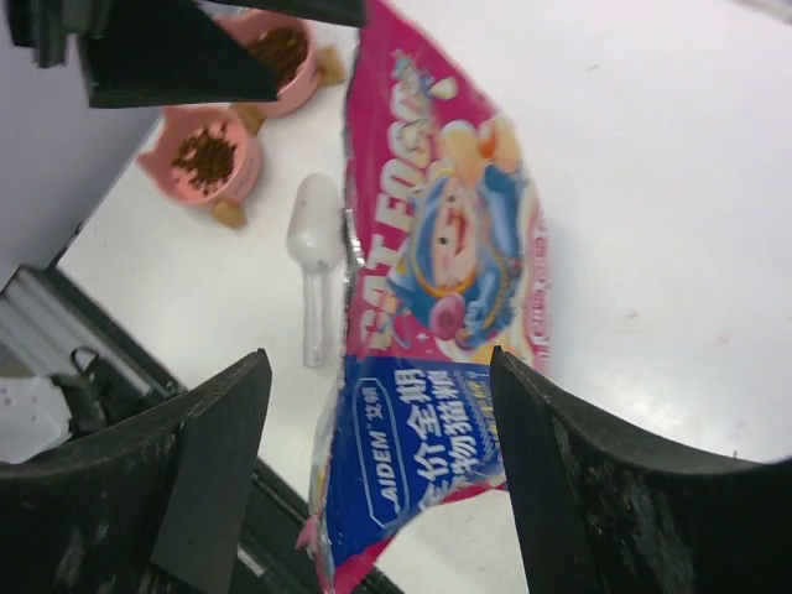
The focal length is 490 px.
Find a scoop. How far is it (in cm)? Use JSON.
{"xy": [314, 244], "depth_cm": 53.9}
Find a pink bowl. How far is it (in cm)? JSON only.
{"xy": [180, 120], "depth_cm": 59.1}
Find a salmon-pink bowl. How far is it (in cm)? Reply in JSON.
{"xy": [249, 25], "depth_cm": 59.7}
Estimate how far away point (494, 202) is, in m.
0.350
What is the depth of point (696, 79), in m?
0.506
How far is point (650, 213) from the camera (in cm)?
49.3
